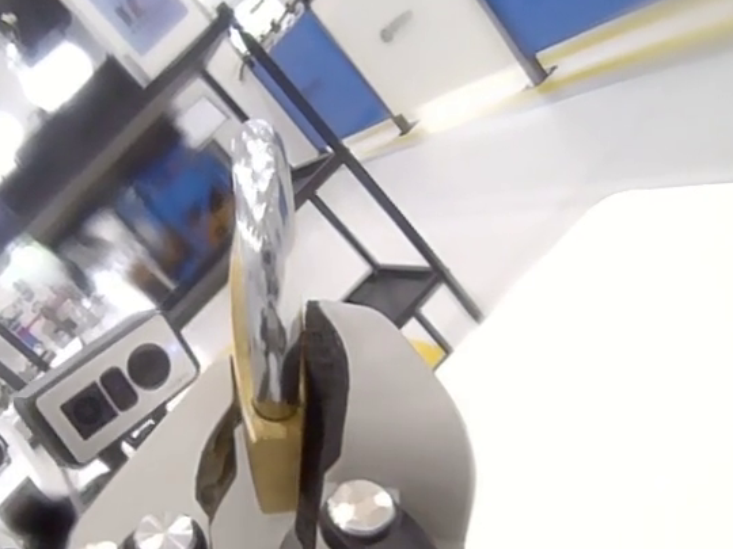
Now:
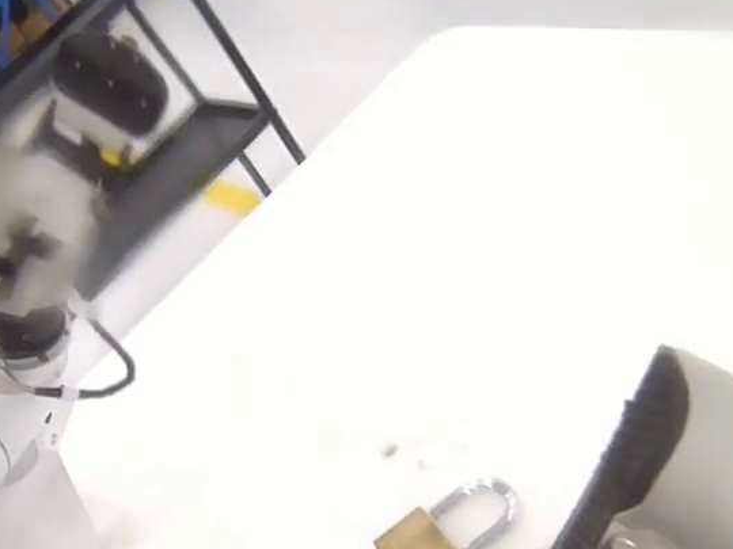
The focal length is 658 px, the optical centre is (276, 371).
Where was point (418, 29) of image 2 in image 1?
[585, 177]
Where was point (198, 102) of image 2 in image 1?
[373, 268]
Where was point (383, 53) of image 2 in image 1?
[551, 203]
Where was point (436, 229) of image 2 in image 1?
[619, 388]
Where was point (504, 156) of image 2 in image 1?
[685, 312]
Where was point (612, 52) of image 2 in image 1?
out of view
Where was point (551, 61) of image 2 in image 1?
[725, 215]
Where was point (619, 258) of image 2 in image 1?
out of view
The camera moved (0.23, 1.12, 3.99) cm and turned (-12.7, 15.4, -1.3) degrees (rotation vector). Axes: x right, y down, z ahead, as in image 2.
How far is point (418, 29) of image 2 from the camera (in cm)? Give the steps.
Match in image 1: (585, 177)
Lens distortion: too large to triangulate
Depth by eye ≈ 213.6 cm
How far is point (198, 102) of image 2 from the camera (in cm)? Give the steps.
Match in image 1: (373, 268)
Lens distortion: small
With the camera's turn undone = (373, 268) rotated by (12.7, -15.4, 1.3) degrees = (199, 111)
Parallax in y = 111 - 102 = 9 px, too small to triangulate
Depth by eye ≈ 162.7 cm
